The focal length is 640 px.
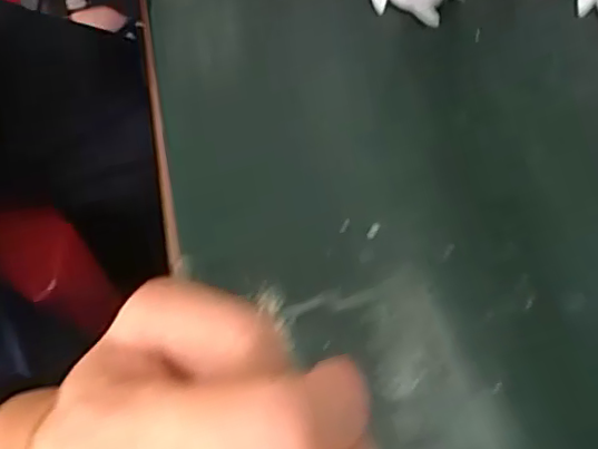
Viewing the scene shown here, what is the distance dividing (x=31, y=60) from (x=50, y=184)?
0.104 m

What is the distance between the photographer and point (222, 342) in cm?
15.3

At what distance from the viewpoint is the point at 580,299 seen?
0.694ft

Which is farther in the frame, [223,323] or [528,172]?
[528,172]

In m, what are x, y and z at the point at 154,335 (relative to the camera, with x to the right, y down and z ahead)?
(-0.037, 0.028, 0.160)

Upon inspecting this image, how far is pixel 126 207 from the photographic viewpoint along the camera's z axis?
526 millimetres

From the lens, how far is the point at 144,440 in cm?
12.6

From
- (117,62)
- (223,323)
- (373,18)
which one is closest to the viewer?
(223,323)

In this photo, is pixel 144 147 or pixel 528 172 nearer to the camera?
pixel 528 172

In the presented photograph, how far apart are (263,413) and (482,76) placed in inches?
7.30

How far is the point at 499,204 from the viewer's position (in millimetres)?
230

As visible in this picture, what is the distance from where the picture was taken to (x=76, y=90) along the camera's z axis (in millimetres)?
512

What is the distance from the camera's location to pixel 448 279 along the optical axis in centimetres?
21.5

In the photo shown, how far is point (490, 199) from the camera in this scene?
23.2 centimetres

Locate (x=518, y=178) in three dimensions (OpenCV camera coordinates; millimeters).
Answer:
(78, -17, 234)

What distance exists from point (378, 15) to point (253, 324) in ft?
0.538

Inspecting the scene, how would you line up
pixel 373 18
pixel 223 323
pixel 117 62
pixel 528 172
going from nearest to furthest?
1. pixel 223 323
2. pixel 528 172
3. pixel 373 18
4. pixel 117 62

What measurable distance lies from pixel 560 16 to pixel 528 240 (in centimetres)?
11.7

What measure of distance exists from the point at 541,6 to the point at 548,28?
12 mm

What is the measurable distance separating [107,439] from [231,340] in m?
0.036

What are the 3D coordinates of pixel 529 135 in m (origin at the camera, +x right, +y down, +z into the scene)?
(0.085, -0.033, 0.242)

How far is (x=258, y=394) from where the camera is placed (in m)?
0.126

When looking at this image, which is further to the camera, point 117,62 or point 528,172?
point 117,62
